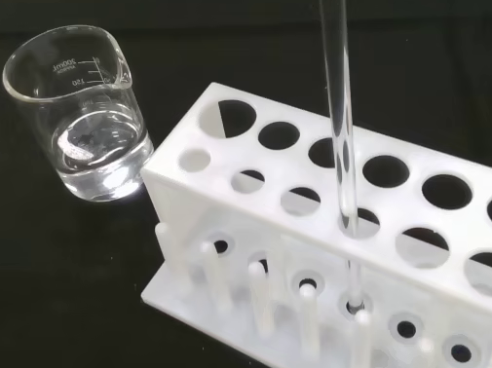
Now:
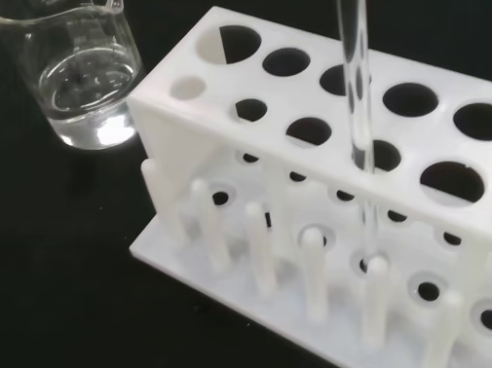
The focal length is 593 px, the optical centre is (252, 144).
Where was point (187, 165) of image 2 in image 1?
[192, 220]
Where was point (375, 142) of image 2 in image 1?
[358, 210]
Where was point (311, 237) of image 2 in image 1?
[306, 292]
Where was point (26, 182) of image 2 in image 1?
[41, 234]
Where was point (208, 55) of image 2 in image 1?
[209, 129]
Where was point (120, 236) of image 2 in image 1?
[131, 283]
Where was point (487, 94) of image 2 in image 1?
[450, 167]
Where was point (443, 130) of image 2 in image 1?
[414, 200]
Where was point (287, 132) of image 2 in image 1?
[282, 201]
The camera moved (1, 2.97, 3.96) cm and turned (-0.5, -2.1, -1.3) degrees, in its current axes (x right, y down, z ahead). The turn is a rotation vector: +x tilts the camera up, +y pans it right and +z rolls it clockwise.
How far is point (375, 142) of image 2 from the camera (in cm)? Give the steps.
Match in image 1: (358, 210)
Lens distortion: small
Corrected for the turn = (358, 210) rotated by (0.5, 2.1, 1.3) degrees = (379, 208)
Parallax in y = 208 - 142 = 66 px
Pixels from centre = 208 - 144 = 64 px
Depth = (focal length * move down - pixels from centre * move ahead) / parallax = (593 * 2.97 - 64 * 3.96) / 66 = (1761.21 - 253.44) / 66 = 1507.77 / 66 = 22.8 cm
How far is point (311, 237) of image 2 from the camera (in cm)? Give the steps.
Match in image 1: (306, 292)
Lens distortion: small
Corrected for the turn = (306, 292) rotated by (0.5, 2.1, 1.3) degrees = (325, 289)
Parallax in y = 289 - 237 = 52 px
Pixels from centre = 289 - 144 = 145 px
Depth = (focal length * move down - pixels from centre * move ahead) / parallax = (593 * 2.97 - 145 * 3.96) / 52 = (1761.21 - 574.2) / 52 = 1187.01 / 52 = 22.8 cm
